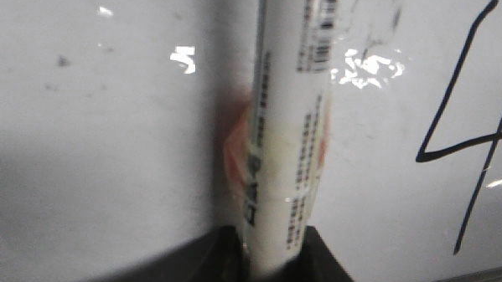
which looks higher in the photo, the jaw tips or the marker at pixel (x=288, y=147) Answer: The marker at pixel (x=288, y=147).
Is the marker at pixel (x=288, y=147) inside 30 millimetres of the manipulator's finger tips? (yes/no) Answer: No.
